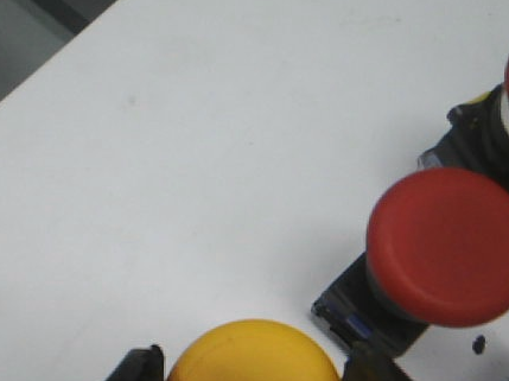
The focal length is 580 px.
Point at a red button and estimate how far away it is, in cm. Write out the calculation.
Location: (450, 239)
Endpoints: (450, 169), (450, 325)
Size in the image = 325 − 169 = 156 px
Real size ≈ 3.7 cm
Depth = focal length × real size ÷ size in the image = 580 × 3.7 ÷ 156 = 13.8 cm
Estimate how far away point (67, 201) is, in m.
0.21
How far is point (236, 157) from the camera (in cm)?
22.0
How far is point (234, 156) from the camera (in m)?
0.22
